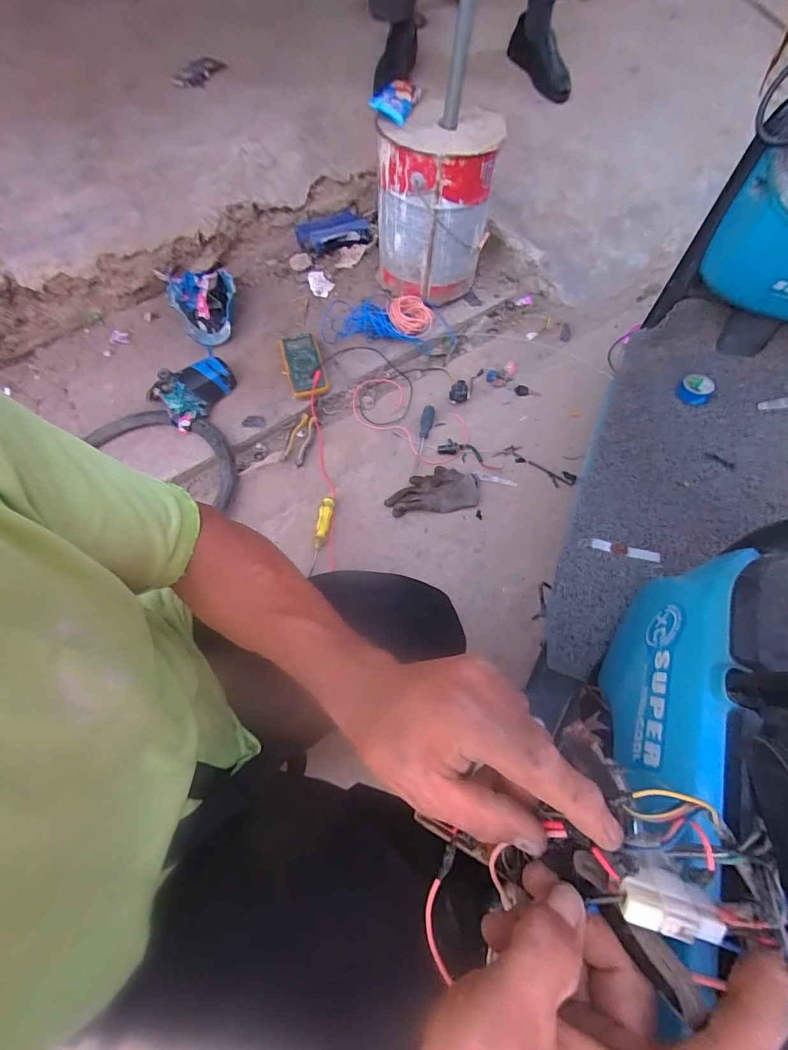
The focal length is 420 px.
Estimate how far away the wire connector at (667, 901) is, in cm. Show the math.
Edge pixels: (619, 889), (726, 927)
Real size ≈ 5.1 cm
Apparent size = √((726 - 619)² + (927 - 889)²) = 114 px
Distance from the camera = focal length · real size / apparent size = 420 · 5.1 / 114 = 18.8 cm
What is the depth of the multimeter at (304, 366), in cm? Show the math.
Edge pixels: (291, 336), (308, 399)
Real size ≈ 16.5 cm
Apparent size = √((308 - 291)² + (399 - 336)²) = 65 px
Distance from the camera = focal length · real size / apparent size = 420 · 16.5 / 65 = 106.6 cm
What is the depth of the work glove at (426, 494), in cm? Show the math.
Edge pixels: (384, 501), (480, 494)
Real size ≈ 20.8 cm
Apparent size = √((480 - 384)² + (501 - 494)²) = 96 px
Distance from the camera = focal length · real size / apparent size = 420 · 20.8 / 96 = 91.0 cm
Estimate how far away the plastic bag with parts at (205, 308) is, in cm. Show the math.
Edge pixels: (210, 271), (211, 347)
Real size ≈ 21.3 cm
Apparent size = √((211 - 210)² + (347 - 271)²) = 76 px
Distance from the camera = focal length · real size / apparent size = 420 · 21.3 / 76 = 117.7 cm
